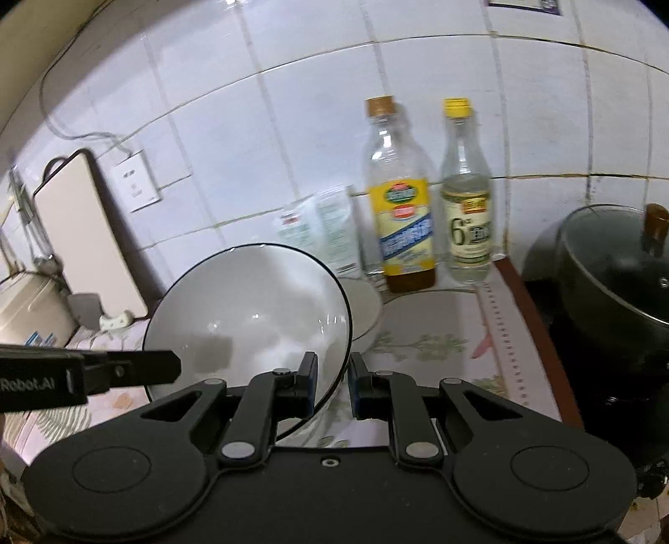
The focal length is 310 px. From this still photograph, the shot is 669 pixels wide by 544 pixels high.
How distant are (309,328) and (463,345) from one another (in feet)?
0.792

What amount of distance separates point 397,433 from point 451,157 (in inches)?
14.26

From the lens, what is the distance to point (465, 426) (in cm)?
6.6

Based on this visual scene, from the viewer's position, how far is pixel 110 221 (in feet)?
1.625

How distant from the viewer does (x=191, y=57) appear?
0.312m

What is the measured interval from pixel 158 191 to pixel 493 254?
0.560 meters

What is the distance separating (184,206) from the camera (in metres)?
0.468

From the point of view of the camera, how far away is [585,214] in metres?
0.294

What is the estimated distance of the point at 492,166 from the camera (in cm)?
36.4

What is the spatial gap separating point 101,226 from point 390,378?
0.600m

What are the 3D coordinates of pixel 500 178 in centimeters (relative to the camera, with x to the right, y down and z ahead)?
(24.2, -15.9, 37.2)

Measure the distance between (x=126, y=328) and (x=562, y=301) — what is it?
2.473 ft

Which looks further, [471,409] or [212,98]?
[212,98]

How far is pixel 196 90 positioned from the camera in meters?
0.345

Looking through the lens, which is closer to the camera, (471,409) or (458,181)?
(471,409)

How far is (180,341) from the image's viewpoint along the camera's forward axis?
0.162 meters

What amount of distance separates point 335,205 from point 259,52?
0.240 m

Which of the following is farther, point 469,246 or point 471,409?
point 469,246

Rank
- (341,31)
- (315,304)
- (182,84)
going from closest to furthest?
(315,304) → (341,31) → (182,84)

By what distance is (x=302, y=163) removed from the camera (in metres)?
0.405

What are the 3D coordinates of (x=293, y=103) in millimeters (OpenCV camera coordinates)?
(-47, -244, 352)

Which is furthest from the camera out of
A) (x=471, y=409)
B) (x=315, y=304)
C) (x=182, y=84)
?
(x=182, y=84)

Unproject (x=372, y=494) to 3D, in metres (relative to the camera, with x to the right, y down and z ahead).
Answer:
(0.008, 0.036, 0.046)
